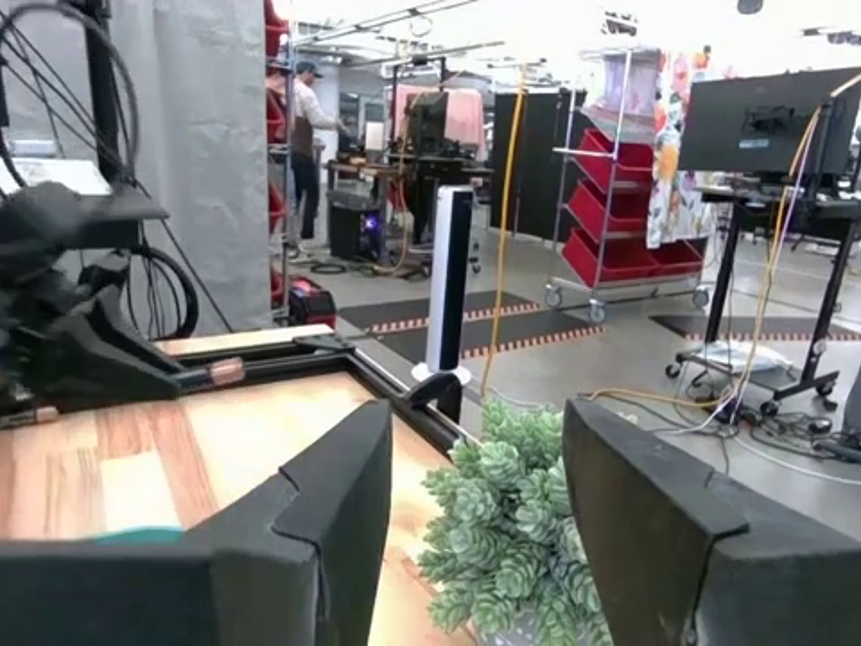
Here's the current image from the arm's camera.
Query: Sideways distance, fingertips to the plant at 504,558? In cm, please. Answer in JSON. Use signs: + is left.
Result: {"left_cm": -2.7}
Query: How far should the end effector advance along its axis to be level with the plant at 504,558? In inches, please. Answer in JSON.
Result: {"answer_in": 4.4}
